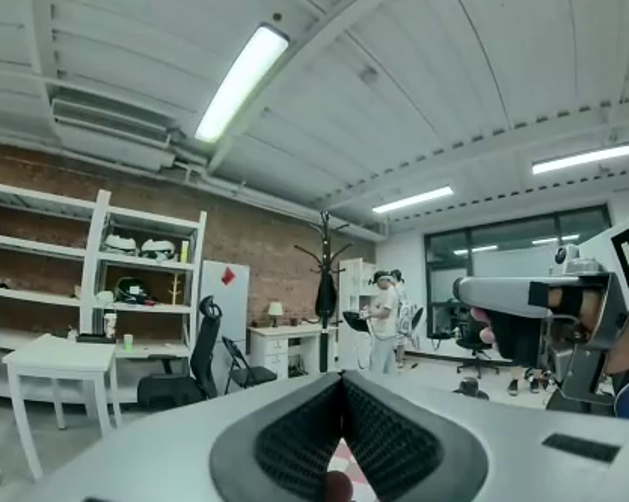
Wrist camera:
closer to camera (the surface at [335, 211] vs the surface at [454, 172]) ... The surface at [454, 172].
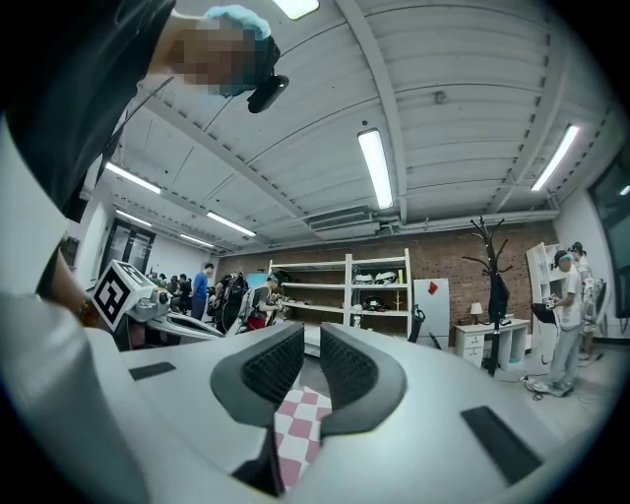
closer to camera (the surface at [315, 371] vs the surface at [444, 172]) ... The surface at [444, 172].
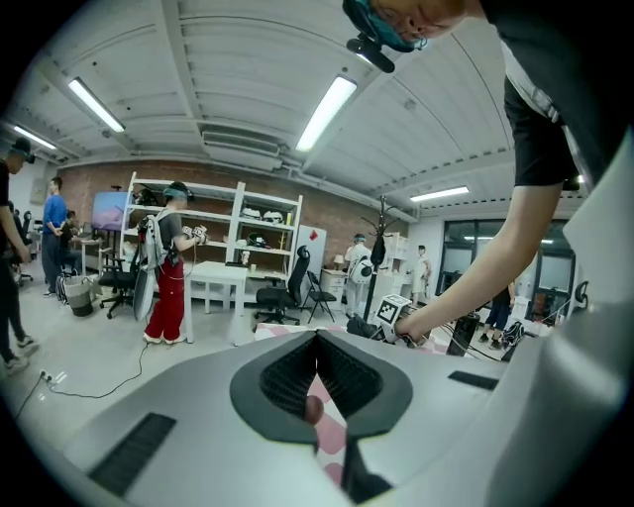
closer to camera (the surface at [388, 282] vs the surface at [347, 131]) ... The surface at [347, 131].
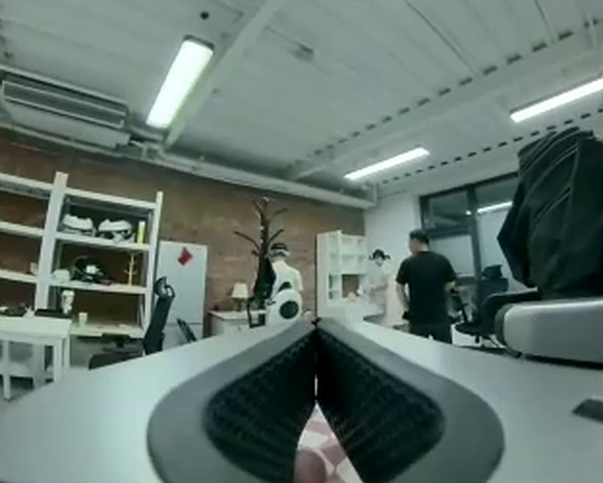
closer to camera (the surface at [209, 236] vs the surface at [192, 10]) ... The surface at [192, 10].
